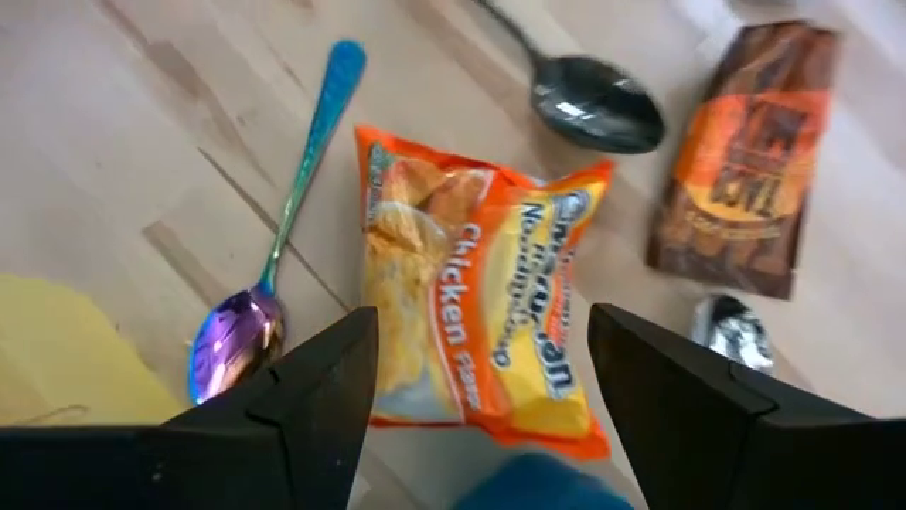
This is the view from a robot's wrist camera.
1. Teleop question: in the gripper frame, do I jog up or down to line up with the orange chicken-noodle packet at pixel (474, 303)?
Down.
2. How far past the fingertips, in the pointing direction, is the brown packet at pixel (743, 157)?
126 mm.
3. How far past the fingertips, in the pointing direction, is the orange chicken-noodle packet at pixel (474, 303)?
55 mm.
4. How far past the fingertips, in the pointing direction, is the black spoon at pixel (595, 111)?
129 mm.
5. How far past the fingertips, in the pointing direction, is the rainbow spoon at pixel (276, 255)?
101 mm.
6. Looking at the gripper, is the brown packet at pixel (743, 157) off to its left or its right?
Right.
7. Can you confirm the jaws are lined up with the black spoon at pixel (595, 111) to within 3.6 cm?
No.
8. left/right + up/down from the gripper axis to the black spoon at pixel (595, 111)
Right: 57 mm / up: 42 mm.
